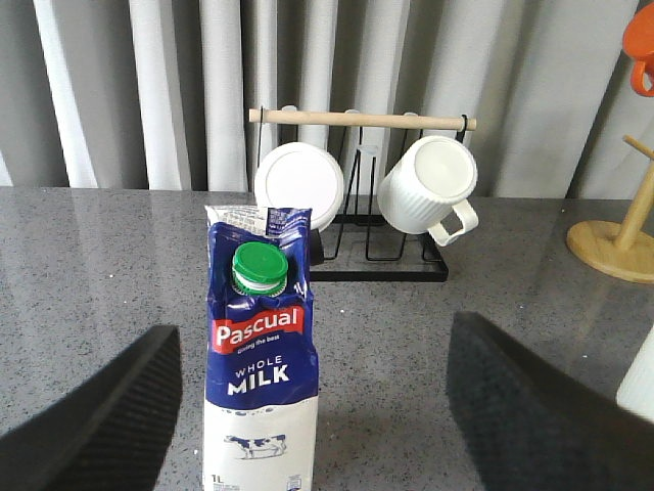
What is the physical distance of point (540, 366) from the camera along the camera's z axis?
0.086 meters

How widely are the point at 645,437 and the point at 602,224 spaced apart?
28.80 inches

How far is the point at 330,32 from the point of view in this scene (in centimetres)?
61.5

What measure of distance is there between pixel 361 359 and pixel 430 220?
16.4 centimetres

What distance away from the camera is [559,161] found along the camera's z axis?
0.755 metres

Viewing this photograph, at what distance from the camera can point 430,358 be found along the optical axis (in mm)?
481

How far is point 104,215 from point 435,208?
418mm

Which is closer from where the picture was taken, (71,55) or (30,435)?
(30,435)

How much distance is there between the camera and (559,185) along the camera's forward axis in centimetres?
77.9

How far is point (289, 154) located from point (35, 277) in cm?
30.6

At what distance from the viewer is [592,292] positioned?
0.596 m

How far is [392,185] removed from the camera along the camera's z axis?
0.532 meters

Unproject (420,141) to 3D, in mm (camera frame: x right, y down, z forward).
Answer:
(93, -82, 503)

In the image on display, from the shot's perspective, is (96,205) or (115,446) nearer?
(115,446)

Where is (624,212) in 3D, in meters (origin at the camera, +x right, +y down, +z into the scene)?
(0.457, -0.016, 0.776)

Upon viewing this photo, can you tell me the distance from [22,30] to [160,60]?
177 mm

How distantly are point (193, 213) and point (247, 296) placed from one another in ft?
1.384

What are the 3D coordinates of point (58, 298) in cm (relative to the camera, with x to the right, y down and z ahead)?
(-27.1, 7.6, 51.0)

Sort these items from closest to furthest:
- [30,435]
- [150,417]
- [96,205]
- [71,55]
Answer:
1. [30,435]
2. [150,417]
3. [71,55]
4. [96,205]

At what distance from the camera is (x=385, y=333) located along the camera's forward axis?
50.4cm

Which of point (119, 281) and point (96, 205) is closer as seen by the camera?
point (119, 281)

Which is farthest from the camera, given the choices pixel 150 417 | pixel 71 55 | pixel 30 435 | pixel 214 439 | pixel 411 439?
pixel 71 55

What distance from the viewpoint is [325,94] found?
2.157 feet
